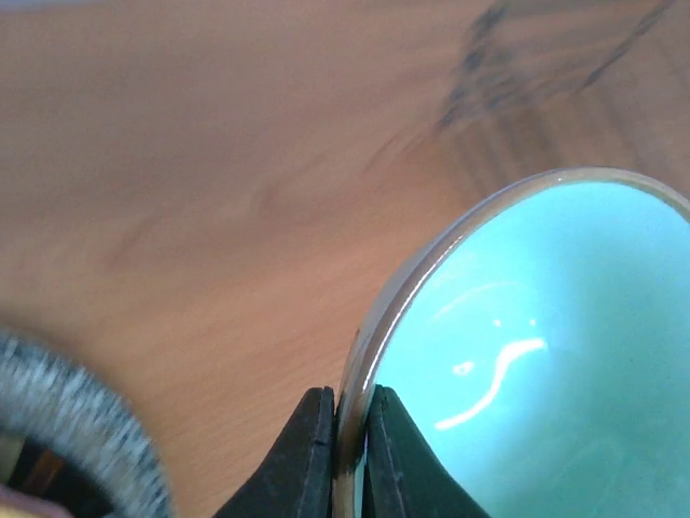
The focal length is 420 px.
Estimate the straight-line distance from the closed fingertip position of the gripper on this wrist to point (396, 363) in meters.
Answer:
0.025

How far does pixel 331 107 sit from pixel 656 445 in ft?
1.028

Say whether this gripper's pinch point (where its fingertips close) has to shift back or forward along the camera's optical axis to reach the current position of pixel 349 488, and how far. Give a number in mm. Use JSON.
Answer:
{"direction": "back", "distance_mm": 17}

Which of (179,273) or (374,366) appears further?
(179,273)

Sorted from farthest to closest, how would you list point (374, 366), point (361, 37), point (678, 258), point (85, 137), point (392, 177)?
point (361, 37) > point (392, 177) > point (85, 137) > point (678, 258) > point (374, 366)

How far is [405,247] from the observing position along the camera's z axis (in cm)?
33.8

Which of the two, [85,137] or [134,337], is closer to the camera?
[134,337]

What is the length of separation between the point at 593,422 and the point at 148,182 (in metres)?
0.291

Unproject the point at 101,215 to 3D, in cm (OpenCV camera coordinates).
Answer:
(-16.1, -3.0, 28.1)

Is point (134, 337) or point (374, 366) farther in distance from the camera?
point (134, 337)

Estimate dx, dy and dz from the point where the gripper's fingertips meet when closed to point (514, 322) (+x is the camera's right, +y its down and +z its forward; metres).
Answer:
(0.052, -0.016, 0.034)

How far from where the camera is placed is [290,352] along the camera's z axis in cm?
29.1

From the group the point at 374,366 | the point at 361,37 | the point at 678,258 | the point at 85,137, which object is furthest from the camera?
the point at 361,37

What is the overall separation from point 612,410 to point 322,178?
254 millimetres

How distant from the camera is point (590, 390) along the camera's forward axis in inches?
5.18

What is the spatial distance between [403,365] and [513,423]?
0.046m

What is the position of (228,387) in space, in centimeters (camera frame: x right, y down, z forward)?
(-7.4, 8.3, 27.3)

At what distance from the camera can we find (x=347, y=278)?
0.317 metres

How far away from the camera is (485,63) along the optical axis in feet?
1.391

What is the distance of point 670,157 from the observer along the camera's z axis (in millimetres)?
464

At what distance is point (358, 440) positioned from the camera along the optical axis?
0.252ft

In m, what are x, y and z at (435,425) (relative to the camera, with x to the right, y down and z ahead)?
(0.028, 0.049, 0.125)

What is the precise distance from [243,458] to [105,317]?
124mm

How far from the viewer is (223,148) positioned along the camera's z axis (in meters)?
0.319

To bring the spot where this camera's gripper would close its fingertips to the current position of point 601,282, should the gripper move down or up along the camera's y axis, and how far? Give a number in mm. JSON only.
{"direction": "up", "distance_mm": 28}

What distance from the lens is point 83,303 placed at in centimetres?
26.3

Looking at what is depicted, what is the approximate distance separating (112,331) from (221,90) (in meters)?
0.198
